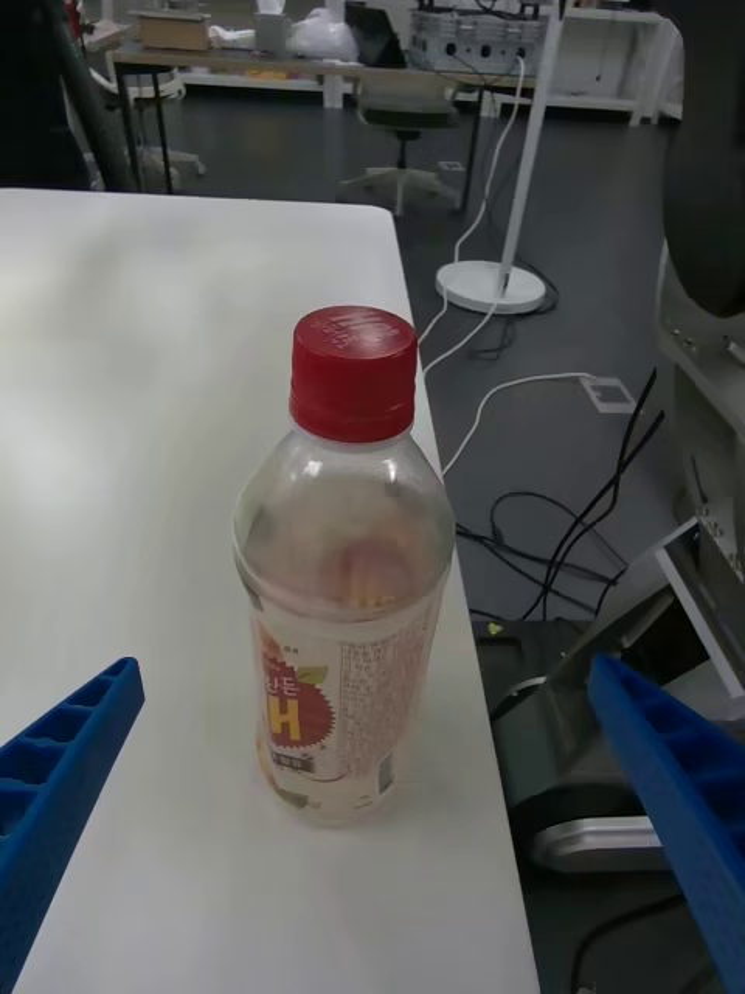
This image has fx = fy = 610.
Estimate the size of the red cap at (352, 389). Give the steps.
True size ≈ 3.4 cm
Edge pixels: (350, 442), (357, 307)
Apparent size = √((357 - 350)² + (442 - 307)²) = 135 px
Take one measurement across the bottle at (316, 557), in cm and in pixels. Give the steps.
True size ≈ 6.2 cm
Edge pixels: (235, 539), (442, 587)
Apparent size = √((442 - 235)² + (587 - 539)²) = 212 px
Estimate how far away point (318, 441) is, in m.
0.15
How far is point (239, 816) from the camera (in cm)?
26.2
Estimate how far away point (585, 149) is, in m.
4.68
